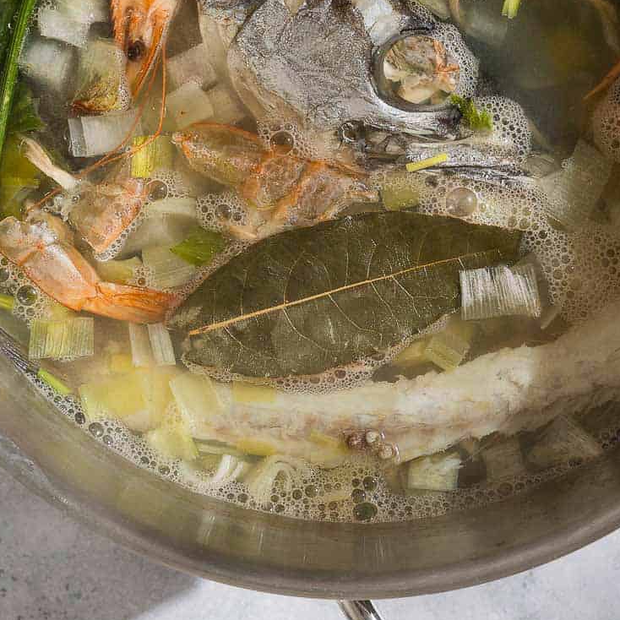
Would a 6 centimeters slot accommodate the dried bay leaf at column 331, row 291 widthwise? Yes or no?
yes
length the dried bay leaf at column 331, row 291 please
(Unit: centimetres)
8.5 centimeters
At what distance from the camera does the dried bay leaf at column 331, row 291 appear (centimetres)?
36.1 centimeters
